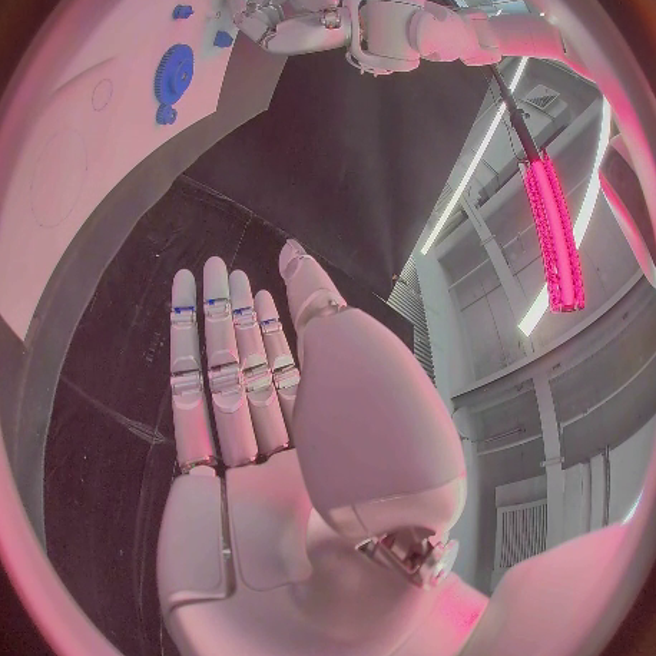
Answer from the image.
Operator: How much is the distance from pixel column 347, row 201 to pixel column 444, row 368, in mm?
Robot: 1530 millimeters.
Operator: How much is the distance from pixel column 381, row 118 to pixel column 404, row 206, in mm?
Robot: 448 millimeters.
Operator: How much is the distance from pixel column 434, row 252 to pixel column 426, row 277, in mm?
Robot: 975 millimeters.
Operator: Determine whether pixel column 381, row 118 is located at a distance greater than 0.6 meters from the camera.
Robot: Yes.
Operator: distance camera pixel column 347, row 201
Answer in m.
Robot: 0.944 meters.
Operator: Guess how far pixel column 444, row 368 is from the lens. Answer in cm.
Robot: 167.6 centimeters.
